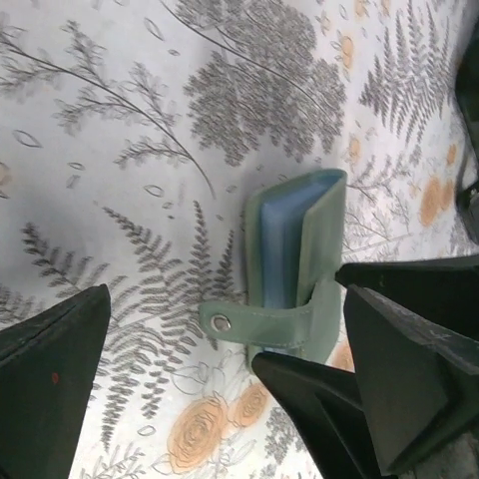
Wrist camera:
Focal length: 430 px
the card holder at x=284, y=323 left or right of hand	Right.
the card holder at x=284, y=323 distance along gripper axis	16 mm.
